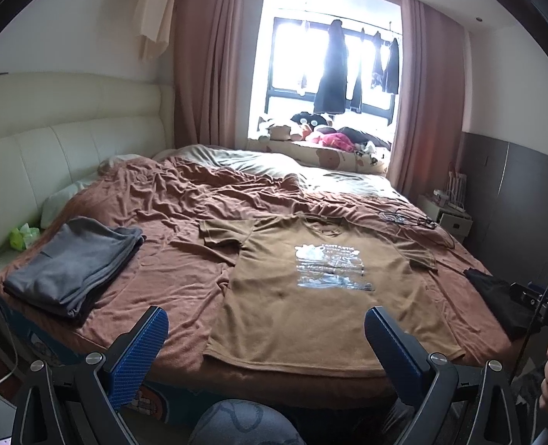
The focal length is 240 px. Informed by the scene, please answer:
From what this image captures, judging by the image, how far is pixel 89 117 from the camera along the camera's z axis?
0.832 metres

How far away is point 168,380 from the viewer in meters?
0.280

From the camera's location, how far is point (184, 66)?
1480mm

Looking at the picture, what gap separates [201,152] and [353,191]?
96.7 cm

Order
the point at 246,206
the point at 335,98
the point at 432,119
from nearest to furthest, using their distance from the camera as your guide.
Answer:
the point at 246,206
the point at 432,119
the point at 335,98

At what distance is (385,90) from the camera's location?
6.370 ft

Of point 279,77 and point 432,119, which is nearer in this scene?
point 432,119

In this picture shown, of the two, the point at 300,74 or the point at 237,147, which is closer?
the point at 237,147

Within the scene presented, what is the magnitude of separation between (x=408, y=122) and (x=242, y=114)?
4.423 ft

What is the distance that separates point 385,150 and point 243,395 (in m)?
2.236

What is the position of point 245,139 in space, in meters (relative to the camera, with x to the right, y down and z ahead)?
(-0.224, -0.678, 1.831)

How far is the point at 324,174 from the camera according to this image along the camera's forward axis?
5.425 ft

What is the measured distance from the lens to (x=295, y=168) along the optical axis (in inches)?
57.49

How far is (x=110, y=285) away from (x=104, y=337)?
159 mm

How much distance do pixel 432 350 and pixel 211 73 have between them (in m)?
1.998

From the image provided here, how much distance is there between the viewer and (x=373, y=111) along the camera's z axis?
7.969ft

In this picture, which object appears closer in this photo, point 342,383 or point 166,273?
point 342,383

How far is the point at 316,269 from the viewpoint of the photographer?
604 mm

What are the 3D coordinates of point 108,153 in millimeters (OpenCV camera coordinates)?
(-859, -377, 983)

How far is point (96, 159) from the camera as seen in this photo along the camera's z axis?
2.911 ft

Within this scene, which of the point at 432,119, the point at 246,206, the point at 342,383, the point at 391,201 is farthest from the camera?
the point at 432,119

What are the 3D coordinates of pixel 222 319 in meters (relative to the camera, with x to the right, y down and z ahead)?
(-0.093, 0.176, 0.399)

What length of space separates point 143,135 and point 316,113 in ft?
5.260
